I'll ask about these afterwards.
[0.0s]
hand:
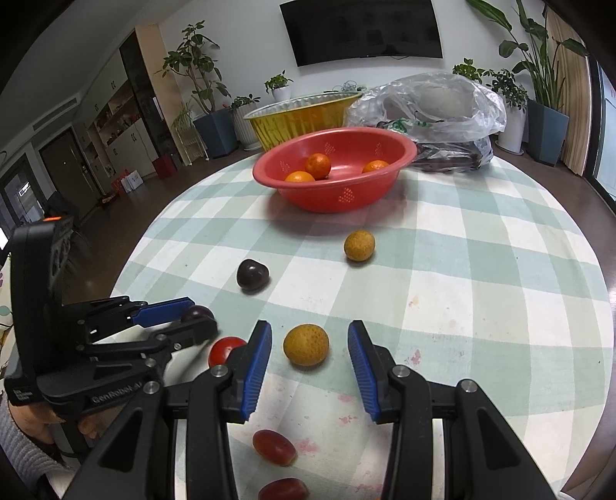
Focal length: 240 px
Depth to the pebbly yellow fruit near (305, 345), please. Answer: Approx. 13.5 centimetres.
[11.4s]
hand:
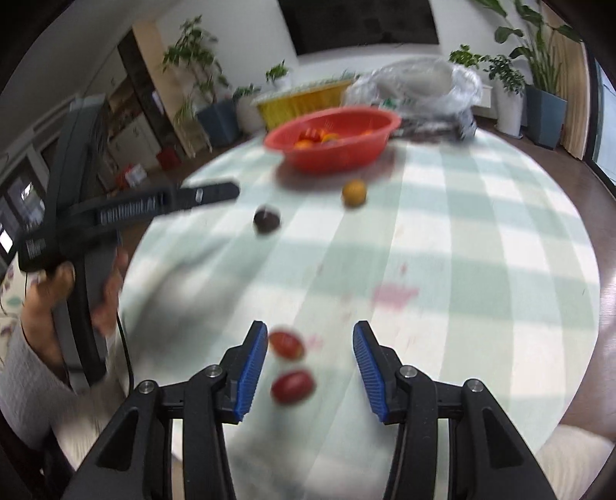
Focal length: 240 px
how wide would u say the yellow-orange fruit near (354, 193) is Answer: Approx. 2.5 centimetres.
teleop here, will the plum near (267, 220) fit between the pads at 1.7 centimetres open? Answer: Nope.
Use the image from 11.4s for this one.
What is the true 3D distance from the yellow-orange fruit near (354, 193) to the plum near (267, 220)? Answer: Approx. 9.2 centimetres.
